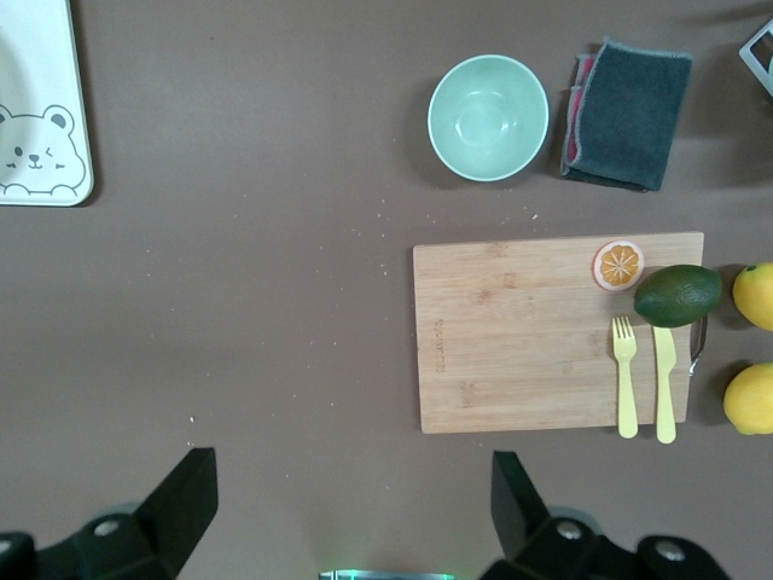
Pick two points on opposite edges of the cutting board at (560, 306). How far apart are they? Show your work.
Physical size ≈ 23.7 cm
Opposite edges: (557, 238), (566, 427)
Size in the image = √((566 − 557)² + (427 − 238)²) = 189 px
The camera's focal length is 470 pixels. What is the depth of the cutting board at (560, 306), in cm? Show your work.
Depth = focal length × physical size ÷ size in the image = 470 × 23.7 ÷ 189 = 58.9 cm
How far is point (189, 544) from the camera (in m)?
0.129
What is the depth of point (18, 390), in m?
0.609
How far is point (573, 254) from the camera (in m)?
0.531
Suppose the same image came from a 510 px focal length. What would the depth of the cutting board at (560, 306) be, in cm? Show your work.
Depth = focal length × physical size ÷ size in the image = 510 × 23.7 ÷ 189 = 64.0 cm
